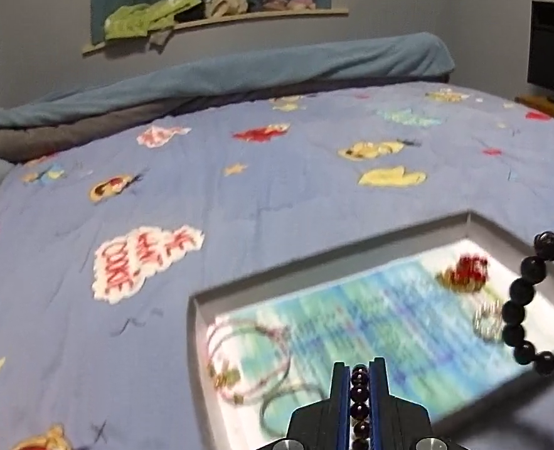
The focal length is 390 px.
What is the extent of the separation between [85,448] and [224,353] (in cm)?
14.2

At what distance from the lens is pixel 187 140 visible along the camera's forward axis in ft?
2.911

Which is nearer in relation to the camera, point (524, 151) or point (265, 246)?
point (265, 246)

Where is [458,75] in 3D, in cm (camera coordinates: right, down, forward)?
(112.7, -102.7, 221.7)

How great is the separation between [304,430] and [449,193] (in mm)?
464

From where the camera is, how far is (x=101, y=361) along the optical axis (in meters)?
0.311

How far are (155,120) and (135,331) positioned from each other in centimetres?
90.5

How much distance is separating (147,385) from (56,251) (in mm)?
334

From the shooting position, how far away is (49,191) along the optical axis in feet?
2.428

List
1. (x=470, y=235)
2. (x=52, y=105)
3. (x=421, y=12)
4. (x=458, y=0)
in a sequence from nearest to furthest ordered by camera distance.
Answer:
(x=470, y=235), (x=52, y=105), (x=458, y=0), (x=421, y=12)

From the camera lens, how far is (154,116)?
3.696 feet

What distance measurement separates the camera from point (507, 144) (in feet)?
2.112

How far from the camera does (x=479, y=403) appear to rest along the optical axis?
0.606 ft

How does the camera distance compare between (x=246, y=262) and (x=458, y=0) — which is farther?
(x=458, y=0)

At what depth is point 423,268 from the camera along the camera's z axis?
0.345 meters

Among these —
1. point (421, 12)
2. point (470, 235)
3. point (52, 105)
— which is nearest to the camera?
point (470, 235)

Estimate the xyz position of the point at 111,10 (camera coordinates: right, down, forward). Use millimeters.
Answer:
(-1067, -1310, 1944)

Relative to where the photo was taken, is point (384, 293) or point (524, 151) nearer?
point (384, 293)

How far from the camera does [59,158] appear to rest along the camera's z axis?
3.045 feet

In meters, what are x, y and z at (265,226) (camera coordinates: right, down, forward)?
(-0.015, 0.002, 0.473)

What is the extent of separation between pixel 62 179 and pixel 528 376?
90.7 centimetres

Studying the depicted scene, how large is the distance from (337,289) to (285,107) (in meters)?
0.807

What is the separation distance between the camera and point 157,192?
63.4cm
